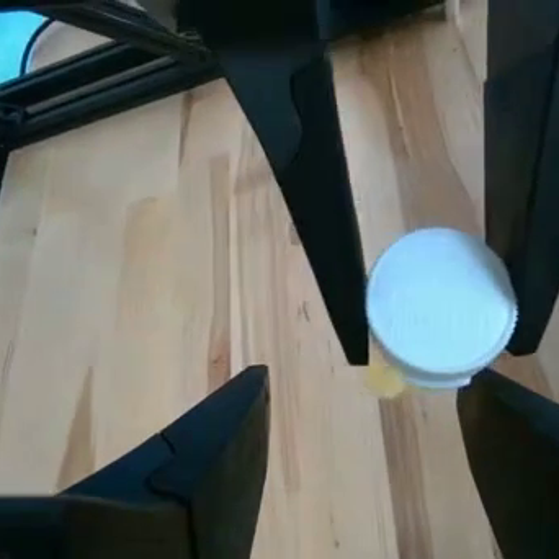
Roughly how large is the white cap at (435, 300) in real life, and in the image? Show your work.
Actual span ≈ 2.8 cm
Endpoints: (388, 248), (491, 362)
Apparent span = √((491 − 388)² + (362 − 248)²) = 154 px
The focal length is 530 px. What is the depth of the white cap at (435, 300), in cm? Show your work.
Distance from the camera = focal length × actual span / apparent span = 530 × 2.8 / 154 = 9.6 cm
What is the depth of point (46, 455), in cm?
33.9
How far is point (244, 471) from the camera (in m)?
0.083
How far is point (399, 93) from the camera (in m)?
0.373
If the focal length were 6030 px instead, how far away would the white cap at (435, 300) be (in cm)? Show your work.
Distance from the camera = focal length × actual span / apparent span = 6030 × 2.8 / 154 = 109.6 cm
